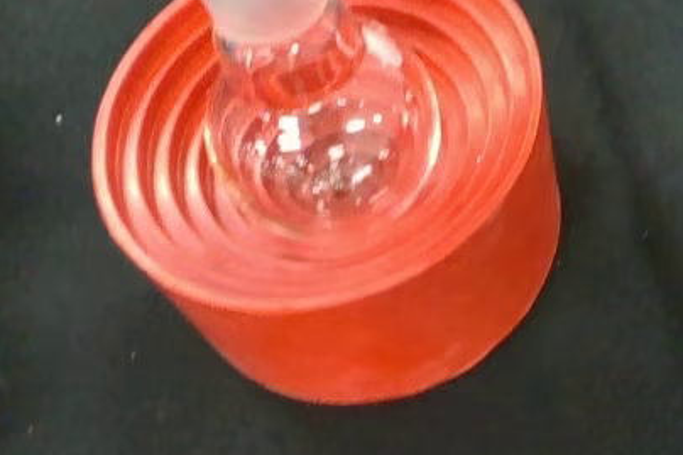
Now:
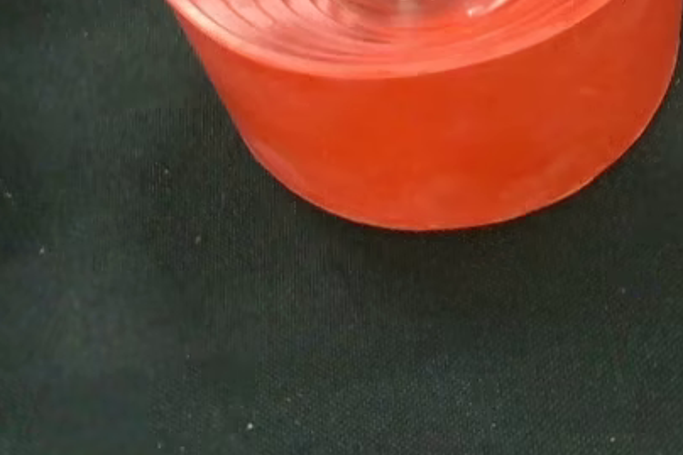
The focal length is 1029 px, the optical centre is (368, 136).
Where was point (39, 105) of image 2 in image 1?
[25, 294]
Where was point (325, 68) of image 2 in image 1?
[244, 302]
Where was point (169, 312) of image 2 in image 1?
out of view
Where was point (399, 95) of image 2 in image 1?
[306, 321]
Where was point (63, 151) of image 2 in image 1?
[46, 336]
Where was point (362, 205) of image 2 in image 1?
[293, 387]
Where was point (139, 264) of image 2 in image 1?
[111, 439]
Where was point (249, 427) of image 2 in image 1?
out of view
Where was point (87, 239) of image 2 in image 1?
[67, 417]
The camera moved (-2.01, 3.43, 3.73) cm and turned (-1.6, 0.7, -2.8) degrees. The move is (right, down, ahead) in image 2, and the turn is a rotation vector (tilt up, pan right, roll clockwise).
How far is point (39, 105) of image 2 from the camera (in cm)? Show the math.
Same point in image 1: (25, 294)
Lens distortion: small
Corrected for the turn = (25, 294) rotated by (1.6, -0.7, 2.8) degrees = (6, 248)
Parallax in y = 248 - 105 = 143 px
Pixels from centre = 248 - 136 = 112 px
Depth = (focal length × move down - pixels from centre × move ahead) / parallax = (1029 × 3.43 - 112 × 3.73) / 143 = (3529.47 - 417.76) / 143 = 3111.71 / 143 = 21.8 cm
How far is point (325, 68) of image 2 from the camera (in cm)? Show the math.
Same point in image 1: (244, 302)
Lens distortion: small
Corrected for the turn = (244, 302) rotated by (1.6, -0.7, 2.8) degrees = (225, 266)
Parallax in y = 266 - 68 = 198 px
Pixels from centre = 266 - 136 = 130 px
Depth = (focal length × move down - pixels from centre × move ahead) / parallax = (1029 × 3.43 - 130 × 3.73) / 198 = (3529.47 - 484.9) / 198 = 3044.57 / 198 = 15.4 cm
